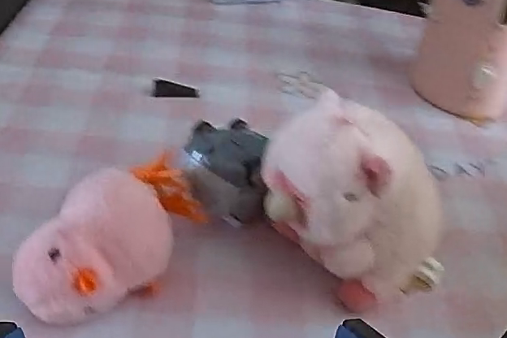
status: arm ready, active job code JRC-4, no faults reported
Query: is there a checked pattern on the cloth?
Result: yes, the cloth has a pink and white checked pattern.
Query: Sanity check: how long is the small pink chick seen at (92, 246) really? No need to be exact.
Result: That's around 8 cm.
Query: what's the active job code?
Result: the active job code is JRC-4.
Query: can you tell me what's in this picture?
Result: a few soft toys, including a pink bird-like one and a pale pink pig-like one, are sitting on a checked cloth with a grey object between them.
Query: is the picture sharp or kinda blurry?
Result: it's kinda blurry, with soft edges and little fine detail.
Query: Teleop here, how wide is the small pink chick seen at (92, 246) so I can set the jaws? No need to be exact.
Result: Looks like 5 cm.
